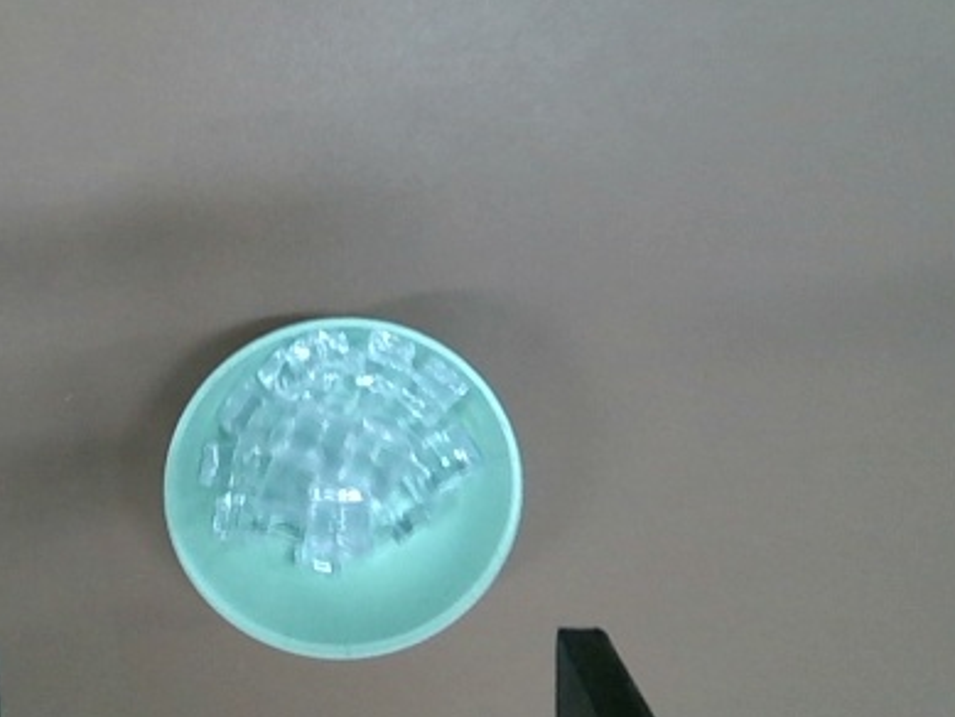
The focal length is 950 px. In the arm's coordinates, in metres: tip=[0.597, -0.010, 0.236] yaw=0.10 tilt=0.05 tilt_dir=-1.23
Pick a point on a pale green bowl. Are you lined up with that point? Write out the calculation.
Pale green bowl: pixel (396, 595)
Where the gripper would land: (299, 371)
Error right in the image ≈ 0.037 m
Error up in the image ≈ -0.094 m
Image right, in the arm's axes = (cos(yaw), sin(yaw)) = (cos(0.10), sin(0.10)) = (0.995, 0.100)
Image up, in the arm's axes = (-sin(yaw), cos(yaw)) = (-0.100, 0.995)
Move = error right * image right + error up * image up = 0.037 * (0.995, 0.100) + (-0.094) * (-0.100, 0.995) = (0.046, -0.090) m
Target = tip + move = (0.597, -0.010) + (0.046, -0.090) = (0.643, -0.100) m
Length of the move = sqrt(0.046^2 + (-0.090)^2) = 0.101 m
Lined up (within 0.02 m)? 0.101 >= 0.02, so no
